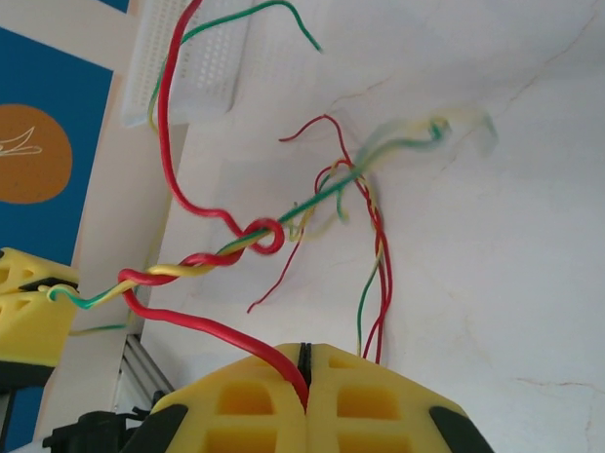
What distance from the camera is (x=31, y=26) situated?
61.5 cm

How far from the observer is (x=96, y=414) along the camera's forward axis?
1.517 ft

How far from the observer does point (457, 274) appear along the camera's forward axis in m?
0.26

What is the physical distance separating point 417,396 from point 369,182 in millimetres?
281

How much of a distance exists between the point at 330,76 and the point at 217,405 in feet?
1.29

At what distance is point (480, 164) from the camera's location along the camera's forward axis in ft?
0.85

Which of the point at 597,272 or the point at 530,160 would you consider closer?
the point at 597,272

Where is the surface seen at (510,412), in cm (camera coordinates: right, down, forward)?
(12.1, 10.8, 22.0)

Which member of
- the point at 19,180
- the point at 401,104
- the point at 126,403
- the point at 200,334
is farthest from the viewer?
the point at 126,403

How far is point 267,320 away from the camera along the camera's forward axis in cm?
41.6

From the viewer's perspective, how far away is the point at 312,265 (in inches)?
14.73

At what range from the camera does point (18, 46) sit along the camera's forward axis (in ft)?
1.99

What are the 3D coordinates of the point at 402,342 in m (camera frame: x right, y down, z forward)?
(0.074, 0.086, 0.283)

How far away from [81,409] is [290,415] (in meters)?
0.86

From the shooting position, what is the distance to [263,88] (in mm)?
511

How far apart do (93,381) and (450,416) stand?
850 millimetres

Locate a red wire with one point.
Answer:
[227,330]

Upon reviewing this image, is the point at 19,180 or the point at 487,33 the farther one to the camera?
the point at 19,180
